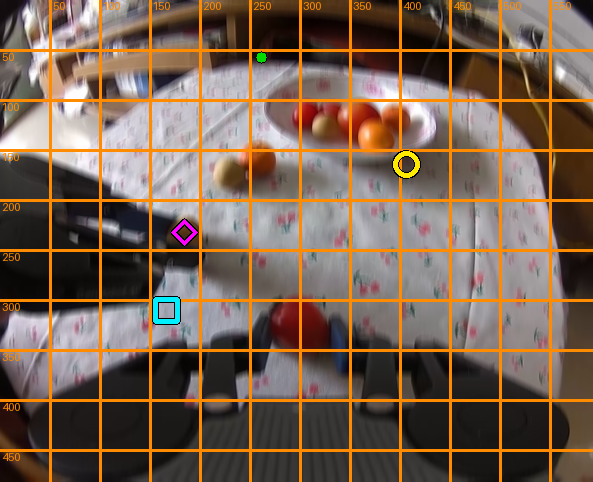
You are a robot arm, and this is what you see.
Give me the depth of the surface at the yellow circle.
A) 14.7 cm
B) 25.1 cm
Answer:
B
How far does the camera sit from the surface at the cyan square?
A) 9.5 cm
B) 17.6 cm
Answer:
B
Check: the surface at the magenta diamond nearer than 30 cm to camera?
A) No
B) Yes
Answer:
B
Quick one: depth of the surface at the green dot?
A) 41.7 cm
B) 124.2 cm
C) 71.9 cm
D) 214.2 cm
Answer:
A
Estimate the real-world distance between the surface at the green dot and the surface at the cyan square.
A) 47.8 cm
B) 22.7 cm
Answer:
A
